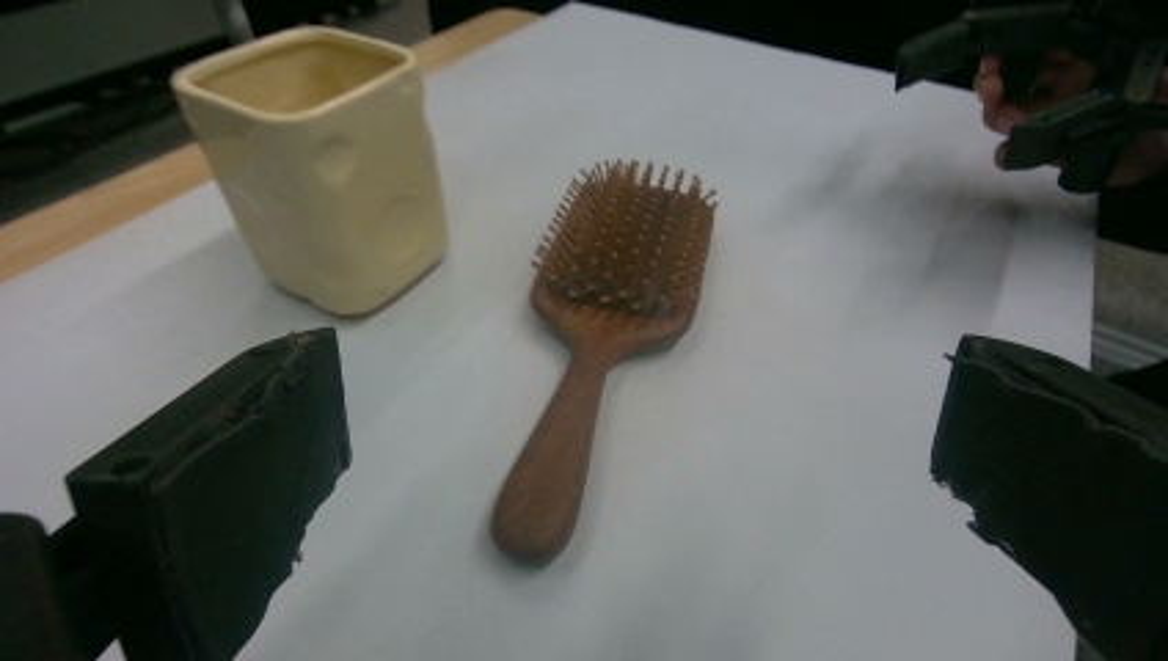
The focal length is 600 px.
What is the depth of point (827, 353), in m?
0.295
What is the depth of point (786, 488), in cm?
24.2
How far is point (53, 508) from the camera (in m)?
0.231
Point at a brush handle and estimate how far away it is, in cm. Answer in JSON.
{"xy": [541, 497], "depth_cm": 21.8}
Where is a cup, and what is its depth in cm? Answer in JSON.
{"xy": [326, 216], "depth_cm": 25.7}
